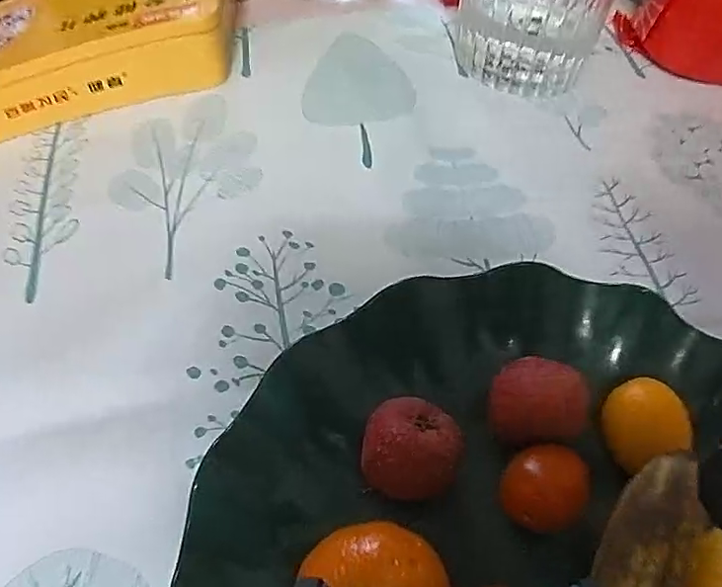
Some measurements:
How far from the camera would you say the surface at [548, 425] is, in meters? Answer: around 0.187 m
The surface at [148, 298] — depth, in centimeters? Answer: around 24.7 cm
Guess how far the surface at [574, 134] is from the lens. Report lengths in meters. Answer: around 0.302 m
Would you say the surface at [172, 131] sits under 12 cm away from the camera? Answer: no
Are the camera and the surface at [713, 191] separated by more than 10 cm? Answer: yes
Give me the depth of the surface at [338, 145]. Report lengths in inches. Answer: around 11.5 in
